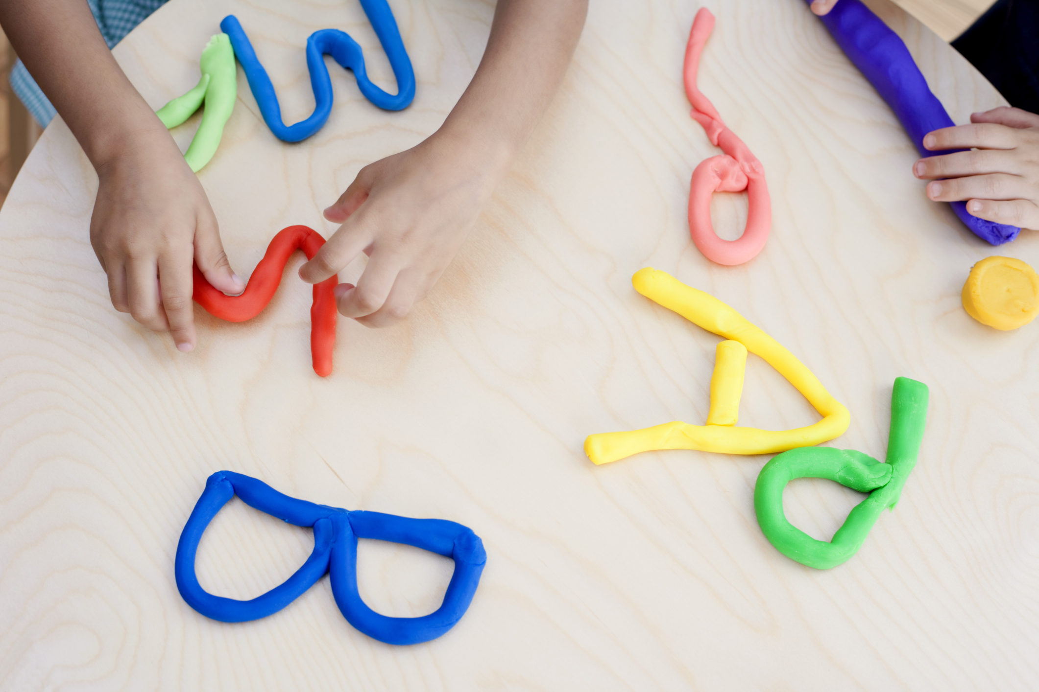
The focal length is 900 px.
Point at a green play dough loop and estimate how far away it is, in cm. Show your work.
Position in the image: (844, 475)
Edge pixels: (773, 543), (927, 401)
Span in the image = sqrt((927 - 773)^2 + (543 - 401)^2) = 209 px
True span ≈ 10.6 cm
Depth = focal length * true span / span in the image = 900 * 10.6 / 209 = 45.6 cm
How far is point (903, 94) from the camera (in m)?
0.575
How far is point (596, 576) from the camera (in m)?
0.432
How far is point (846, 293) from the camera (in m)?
0.520
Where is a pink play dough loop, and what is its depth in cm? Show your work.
Position in the image: (722, 169)
Edge pixels: (701, 7), (739, 263)
Span in the image = sqrt((739 - 701)^2 + (263 - 7)^2) = 259 px
True span ≈ 15.7 cm
Depth = focal length * true span / span in the image = 900 * 15.7 / 259 = 54.6 cm
